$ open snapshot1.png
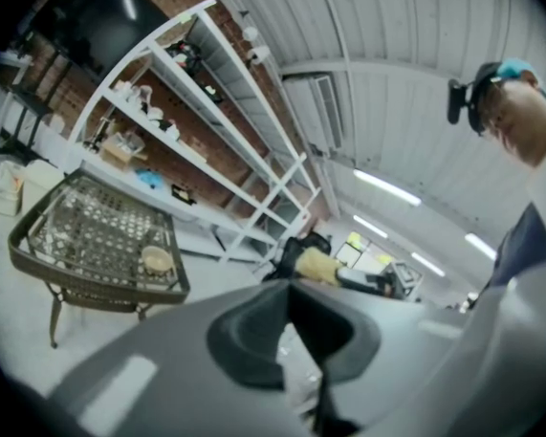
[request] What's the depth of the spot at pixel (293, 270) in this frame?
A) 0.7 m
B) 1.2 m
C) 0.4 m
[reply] B) 1.2 m
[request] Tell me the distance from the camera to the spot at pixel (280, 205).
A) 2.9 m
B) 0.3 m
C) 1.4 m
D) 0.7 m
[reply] A) 2.9 m
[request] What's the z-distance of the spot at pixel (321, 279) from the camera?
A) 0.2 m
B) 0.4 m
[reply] A) 0.2 m
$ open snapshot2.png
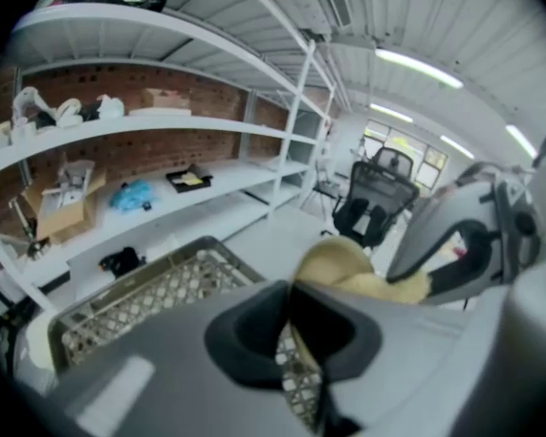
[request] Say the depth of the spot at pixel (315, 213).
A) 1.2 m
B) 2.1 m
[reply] B) 2.1 m
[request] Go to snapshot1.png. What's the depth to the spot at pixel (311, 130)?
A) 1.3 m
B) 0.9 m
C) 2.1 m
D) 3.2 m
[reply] C) 2.1 m
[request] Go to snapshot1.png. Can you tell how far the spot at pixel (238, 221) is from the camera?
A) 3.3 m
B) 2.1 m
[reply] B) 2.1 m
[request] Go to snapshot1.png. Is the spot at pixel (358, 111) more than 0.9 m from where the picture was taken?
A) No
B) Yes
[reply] B) Yes
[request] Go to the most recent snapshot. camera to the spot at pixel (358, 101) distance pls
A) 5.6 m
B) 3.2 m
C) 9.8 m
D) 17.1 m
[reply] B) 3.2 m
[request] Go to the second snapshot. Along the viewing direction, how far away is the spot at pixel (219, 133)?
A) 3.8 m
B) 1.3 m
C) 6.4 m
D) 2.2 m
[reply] B) 1.3 m
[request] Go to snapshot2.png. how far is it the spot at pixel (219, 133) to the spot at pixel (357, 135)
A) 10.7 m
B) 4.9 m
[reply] B) 4.9 m
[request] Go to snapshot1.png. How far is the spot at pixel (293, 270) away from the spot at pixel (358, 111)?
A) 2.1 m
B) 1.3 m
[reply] A) 2.1 m
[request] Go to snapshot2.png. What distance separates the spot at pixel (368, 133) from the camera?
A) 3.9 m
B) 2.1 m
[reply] A) 3.9 m
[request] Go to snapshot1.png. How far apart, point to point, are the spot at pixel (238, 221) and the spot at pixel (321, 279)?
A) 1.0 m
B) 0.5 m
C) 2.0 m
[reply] C) 2.0 m
